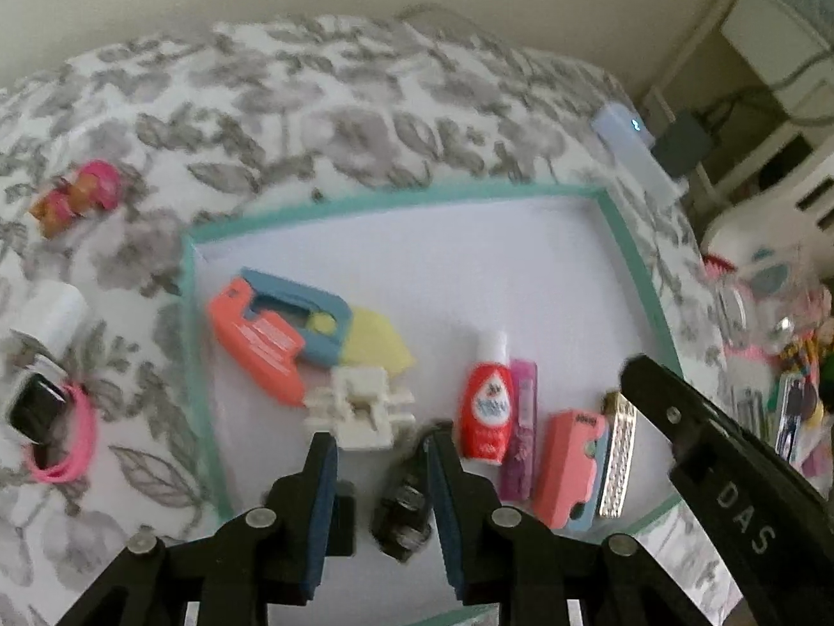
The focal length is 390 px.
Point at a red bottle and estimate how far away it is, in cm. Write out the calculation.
Position in the image: (486, 407)
Edge pixels: (463, 395), (513, 399)
Span in the image = √((513 − 463)² + (399 − 395)²) = 50 px
Actual span ≈ 2.7 cm
Depth = focal length × actual span / span in the image = 390 × 2.7 / 50 = 21.1 cm
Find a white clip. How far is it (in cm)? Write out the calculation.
Position in the image: (358, 410)
Edge pixels: (359, 366), (359, 449)
Span in the image = 449 − 366 = 83 px
Actual span ≈ 3.5 cm
Depth = focal length × actual span / span in the image = 390 × 3.5 / 83 = 16.4 cm
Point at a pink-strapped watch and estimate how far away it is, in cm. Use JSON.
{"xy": [45, 423], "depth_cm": 16.1}
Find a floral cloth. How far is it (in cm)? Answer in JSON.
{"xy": [317, 116], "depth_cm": 26.3}
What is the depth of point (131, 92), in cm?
25.8
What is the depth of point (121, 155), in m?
0.237
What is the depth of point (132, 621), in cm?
4.4
